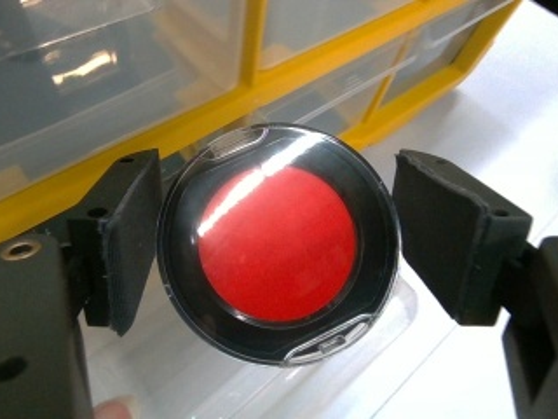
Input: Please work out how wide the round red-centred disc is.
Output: 3.7 centimetres
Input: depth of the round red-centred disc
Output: 8.9 centimetres
